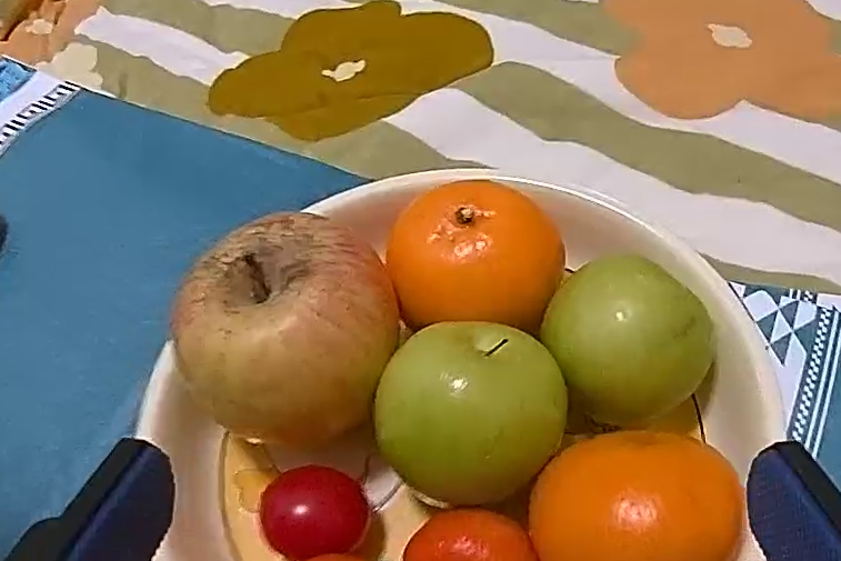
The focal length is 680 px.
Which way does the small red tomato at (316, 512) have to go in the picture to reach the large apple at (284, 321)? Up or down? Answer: up
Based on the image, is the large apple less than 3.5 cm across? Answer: no
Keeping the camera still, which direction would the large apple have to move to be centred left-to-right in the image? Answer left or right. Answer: right
